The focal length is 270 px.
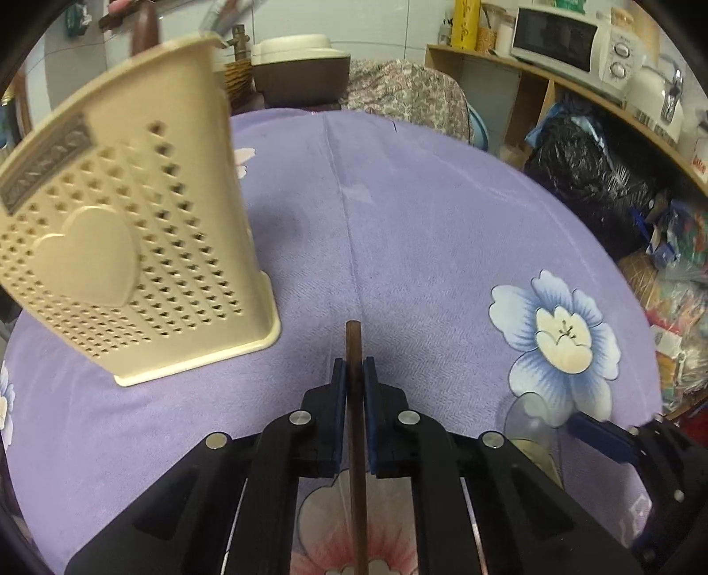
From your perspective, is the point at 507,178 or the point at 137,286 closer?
the point at 137,286

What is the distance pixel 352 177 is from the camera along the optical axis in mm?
269

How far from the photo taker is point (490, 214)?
24.2 centimetres

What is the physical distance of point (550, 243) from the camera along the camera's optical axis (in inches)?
8.75

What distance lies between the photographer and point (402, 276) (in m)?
0.189

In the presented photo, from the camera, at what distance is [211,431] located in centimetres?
12.2

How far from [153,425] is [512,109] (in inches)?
47.30

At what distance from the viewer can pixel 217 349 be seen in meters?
0.143

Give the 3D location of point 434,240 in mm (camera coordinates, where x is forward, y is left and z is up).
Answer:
(214, -65, 47)

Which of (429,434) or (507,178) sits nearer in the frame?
(429,434)

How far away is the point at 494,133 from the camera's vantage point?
85.2 centimetres

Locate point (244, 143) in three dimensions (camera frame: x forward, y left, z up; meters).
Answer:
(0.336, 0.166, 0.230)

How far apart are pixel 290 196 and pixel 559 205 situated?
1.104 ft

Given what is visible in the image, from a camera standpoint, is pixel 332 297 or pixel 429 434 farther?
pixel 332 297

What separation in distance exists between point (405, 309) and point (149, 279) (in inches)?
5.70

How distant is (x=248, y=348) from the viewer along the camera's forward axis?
0.149 m

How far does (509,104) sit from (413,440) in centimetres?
115.1

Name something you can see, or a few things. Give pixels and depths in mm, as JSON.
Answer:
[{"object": "cream utensil holder", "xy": [128, 248], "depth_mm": 71}, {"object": "brown chopstick", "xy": [355, 442], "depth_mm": 107}]
